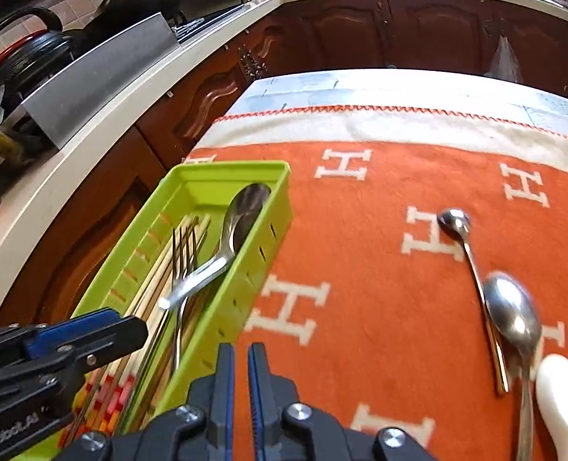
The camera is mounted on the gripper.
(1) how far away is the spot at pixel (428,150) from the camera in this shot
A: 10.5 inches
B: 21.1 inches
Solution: A
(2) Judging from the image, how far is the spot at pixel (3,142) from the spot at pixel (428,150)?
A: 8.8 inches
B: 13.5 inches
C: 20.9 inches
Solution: C
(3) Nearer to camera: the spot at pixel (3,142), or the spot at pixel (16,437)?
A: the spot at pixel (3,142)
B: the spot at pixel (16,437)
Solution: B
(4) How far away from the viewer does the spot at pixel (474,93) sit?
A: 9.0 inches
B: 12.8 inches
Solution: B
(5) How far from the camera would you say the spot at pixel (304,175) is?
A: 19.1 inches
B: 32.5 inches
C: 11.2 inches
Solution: C
